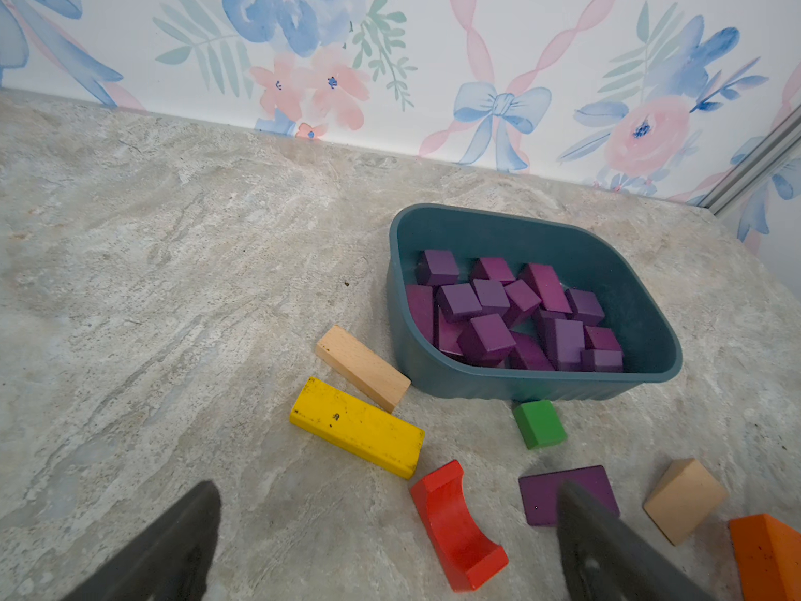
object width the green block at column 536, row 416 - 0.033m.
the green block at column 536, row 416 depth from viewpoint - 0.272m.
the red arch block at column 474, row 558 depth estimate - 0.197m.
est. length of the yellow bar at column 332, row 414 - 0.089m.
